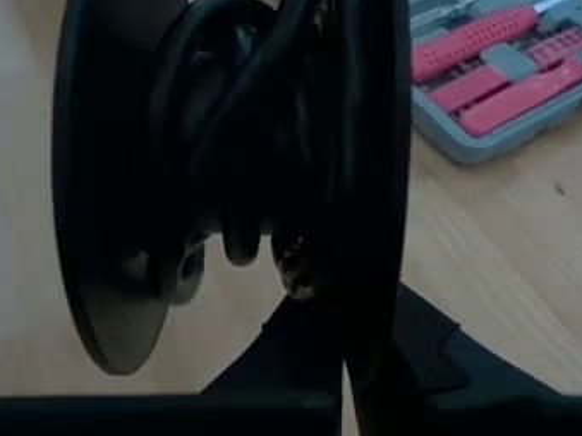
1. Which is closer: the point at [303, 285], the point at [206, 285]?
the point at [303, 285]
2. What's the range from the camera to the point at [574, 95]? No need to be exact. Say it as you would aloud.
thirty-one centimetres
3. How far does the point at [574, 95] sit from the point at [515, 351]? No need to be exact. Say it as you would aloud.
fifteen centimetres
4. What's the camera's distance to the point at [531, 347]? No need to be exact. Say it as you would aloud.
twenty-five centimetres
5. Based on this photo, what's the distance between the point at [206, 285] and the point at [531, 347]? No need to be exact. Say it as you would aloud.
fifteen centimetres
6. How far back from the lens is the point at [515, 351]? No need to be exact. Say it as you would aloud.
twenty-five centimetres
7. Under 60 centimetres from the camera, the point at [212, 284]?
yes
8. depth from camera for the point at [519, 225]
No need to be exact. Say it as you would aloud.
twenty-nine centimetres
